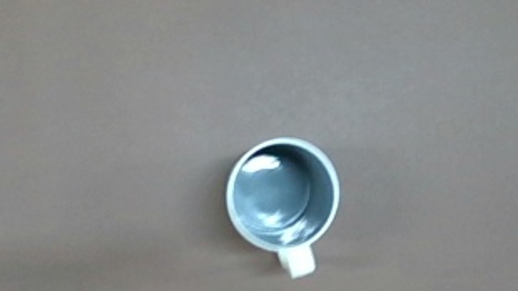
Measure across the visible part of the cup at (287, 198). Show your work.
Real span ≈ 9.6 cm
Opposite edges: (237, 161), (327, 228)
Span in the image = √((327 - 237)² + (228 - 161)²) = 112 px
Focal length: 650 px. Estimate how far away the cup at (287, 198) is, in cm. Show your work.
Distance from the camera = focal length × real span / span in the image = 650 × 9.6 / 112 = 55.7 cm
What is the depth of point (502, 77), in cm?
56.9
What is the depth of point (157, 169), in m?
0.57
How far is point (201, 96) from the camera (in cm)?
56.5
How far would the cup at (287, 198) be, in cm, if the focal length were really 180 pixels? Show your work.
Distance from the camera = focal length × real span / span in the image = 180 × 9.6 / 112 = 15.4 cm
